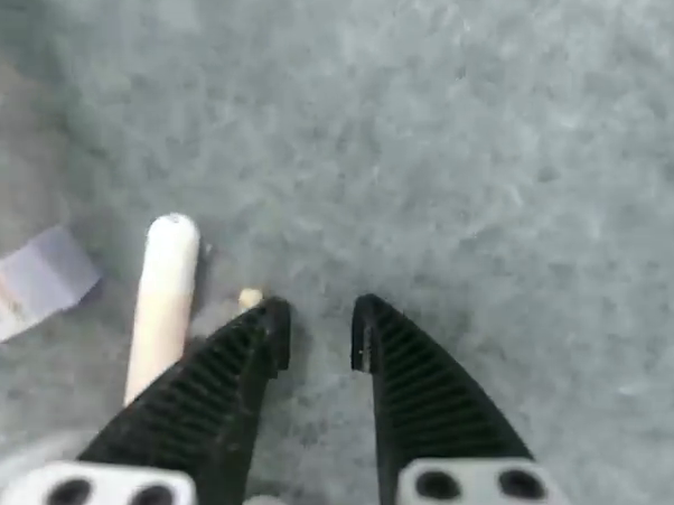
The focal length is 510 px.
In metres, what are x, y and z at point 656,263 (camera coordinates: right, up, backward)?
(0.074, -0.003, -0.119)

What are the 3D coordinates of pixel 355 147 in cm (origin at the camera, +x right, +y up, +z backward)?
(0.4, 2.3, -11.3)

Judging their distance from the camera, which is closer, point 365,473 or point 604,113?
point 604,113

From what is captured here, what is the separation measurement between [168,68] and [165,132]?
1.4 centimetres

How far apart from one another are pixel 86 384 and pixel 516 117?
0.125 m

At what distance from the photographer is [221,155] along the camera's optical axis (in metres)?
0.114

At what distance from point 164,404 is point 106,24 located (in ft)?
0.259

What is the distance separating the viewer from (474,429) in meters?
0.088

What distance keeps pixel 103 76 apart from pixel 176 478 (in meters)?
0.084

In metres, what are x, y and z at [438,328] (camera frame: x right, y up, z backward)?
(0.025, -0.019, -0.126)

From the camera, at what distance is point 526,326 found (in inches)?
4.94

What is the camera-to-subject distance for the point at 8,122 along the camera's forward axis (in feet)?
0.372

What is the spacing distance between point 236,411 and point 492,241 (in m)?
0.068

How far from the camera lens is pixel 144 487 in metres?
0.073

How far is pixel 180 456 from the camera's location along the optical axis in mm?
83

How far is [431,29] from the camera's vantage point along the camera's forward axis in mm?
105

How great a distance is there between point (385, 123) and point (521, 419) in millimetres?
84

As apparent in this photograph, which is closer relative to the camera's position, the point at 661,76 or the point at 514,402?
the point at 661,76

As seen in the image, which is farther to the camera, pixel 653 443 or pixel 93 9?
pixel 653 443

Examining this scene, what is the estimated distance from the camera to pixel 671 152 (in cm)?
11.1

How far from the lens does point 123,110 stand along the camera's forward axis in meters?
0.112
